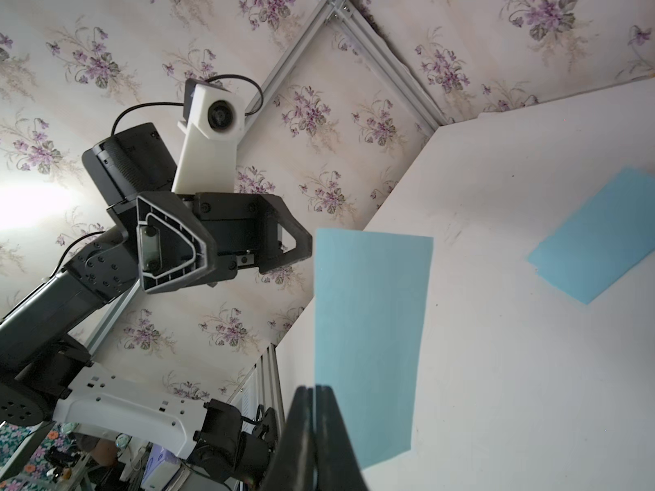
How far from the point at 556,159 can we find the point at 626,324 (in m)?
0.239

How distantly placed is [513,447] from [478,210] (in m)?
0.308

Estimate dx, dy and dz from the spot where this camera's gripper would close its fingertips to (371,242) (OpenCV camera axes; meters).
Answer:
(0.023, -0.051, 0.013)

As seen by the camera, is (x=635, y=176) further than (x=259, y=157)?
No

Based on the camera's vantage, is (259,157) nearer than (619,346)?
No

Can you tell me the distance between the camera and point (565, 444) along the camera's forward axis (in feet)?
0.776

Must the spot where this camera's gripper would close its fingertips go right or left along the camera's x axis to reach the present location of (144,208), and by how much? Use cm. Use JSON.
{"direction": "left", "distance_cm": 11.3}

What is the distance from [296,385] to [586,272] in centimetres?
49.2

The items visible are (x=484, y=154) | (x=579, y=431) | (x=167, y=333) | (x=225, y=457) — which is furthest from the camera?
(x=167, y=333)

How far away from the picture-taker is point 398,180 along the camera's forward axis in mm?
790

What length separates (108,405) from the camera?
0.363 metres

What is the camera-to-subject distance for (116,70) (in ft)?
1.828

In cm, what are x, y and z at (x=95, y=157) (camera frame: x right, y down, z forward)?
(-21.6, -7.7, 24.1)

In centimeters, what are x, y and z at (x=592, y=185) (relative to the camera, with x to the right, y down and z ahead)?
(30.7, -6.5, 34.3)

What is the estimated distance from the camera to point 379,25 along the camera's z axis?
25.60 inches

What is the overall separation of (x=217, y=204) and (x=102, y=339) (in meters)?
0.698

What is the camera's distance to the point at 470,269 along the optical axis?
1.329ft

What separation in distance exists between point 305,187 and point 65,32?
57.7cm

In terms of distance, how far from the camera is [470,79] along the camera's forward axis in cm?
59.6

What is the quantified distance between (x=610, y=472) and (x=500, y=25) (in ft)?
1.852

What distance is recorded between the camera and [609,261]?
0.276m

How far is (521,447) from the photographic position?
0.255m

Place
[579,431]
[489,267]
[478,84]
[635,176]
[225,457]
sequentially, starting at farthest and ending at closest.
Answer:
[478,84], [225,457], [489,267], [635,176], [579,431]

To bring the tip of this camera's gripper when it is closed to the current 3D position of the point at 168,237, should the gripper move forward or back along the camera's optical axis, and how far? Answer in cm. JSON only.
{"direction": "forward", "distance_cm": 7.8}

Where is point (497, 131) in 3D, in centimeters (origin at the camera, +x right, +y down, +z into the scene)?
(31.7, -20.1, 54.1)

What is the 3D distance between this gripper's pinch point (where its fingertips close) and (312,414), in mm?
17

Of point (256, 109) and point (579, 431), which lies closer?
point (579, 431)
